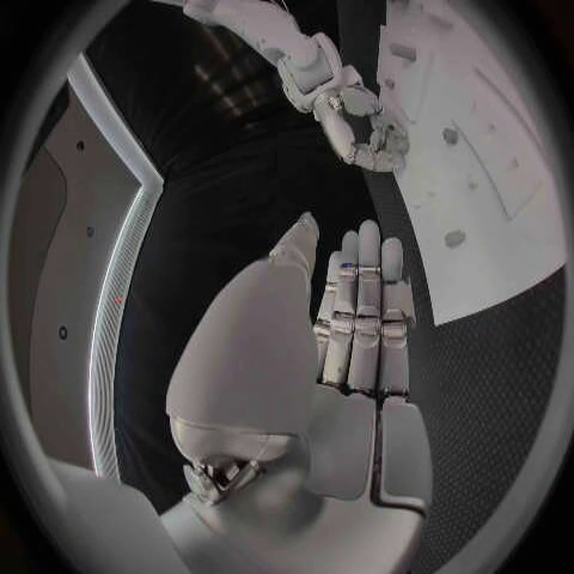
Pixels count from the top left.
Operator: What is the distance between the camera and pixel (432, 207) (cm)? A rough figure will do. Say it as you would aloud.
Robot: Seventeen centimetres
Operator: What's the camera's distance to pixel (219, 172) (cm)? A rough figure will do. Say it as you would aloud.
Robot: One hundred seventeen centimetres
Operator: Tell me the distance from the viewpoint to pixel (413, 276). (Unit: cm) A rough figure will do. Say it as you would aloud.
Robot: Twenty-six centimetres
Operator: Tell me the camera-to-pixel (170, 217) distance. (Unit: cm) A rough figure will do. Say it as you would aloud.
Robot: One hundred ten centimetres
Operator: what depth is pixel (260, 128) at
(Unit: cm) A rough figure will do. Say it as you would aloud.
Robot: One hundred twenty-three centimetres
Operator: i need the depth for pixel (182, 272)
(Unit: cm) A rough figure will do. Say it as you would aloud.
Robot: Eighty-eight centimetres
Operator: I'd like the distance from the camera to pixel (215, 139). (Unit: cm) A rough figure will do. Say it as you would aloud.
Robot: One hundred twenty-three centimetres
